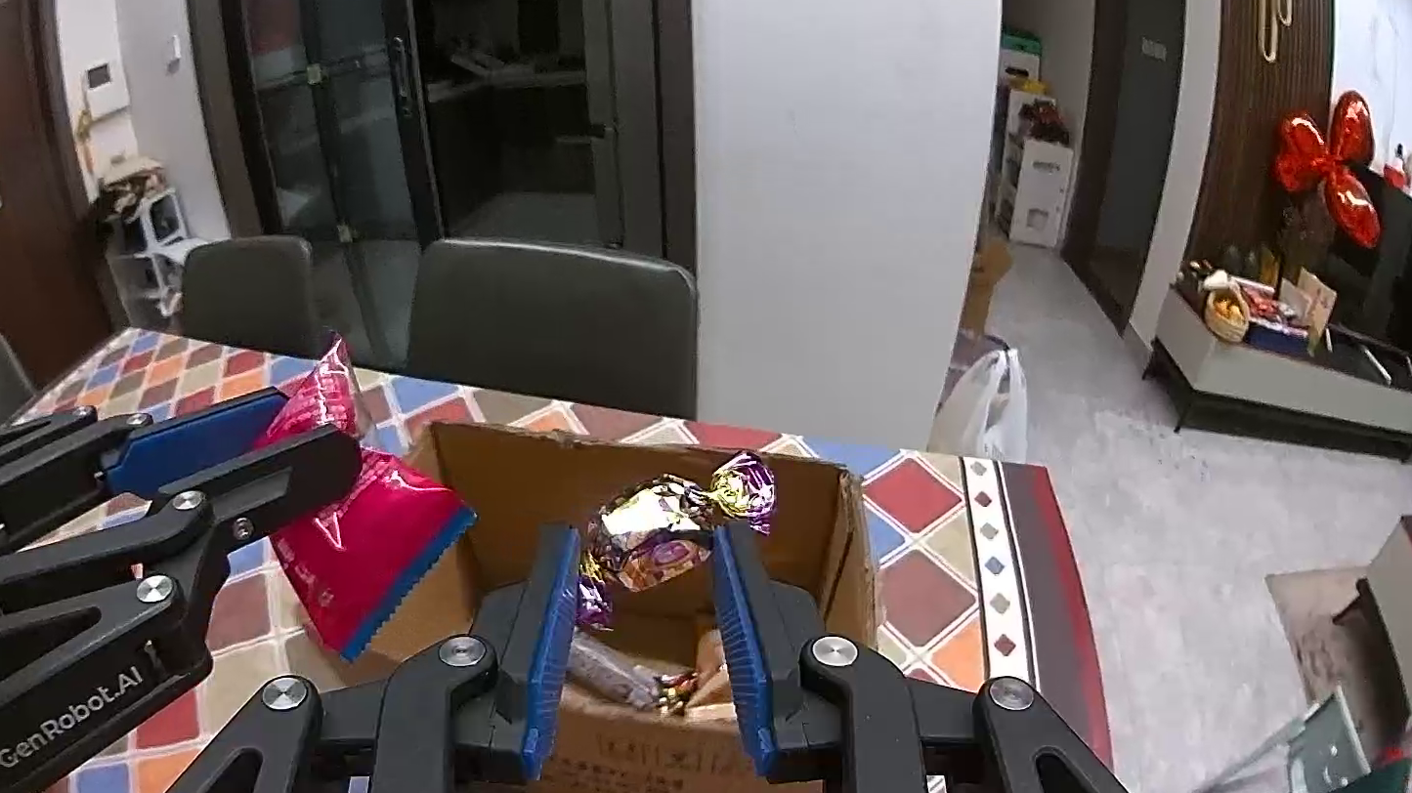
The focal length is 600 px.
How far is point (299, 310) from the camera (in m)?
0.769
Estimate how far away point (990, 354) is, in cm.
127.9
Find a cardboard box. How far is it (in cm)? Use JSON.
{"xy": [645, 767], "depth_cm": 19.9}
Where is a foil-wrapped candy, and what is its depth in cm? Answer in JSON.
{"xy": [650, 532], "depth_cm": 12.1}
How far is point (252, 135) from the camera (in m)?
1.518
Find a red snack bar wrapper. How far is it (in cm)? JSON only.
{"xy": [352, 559], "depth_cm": 13.0}
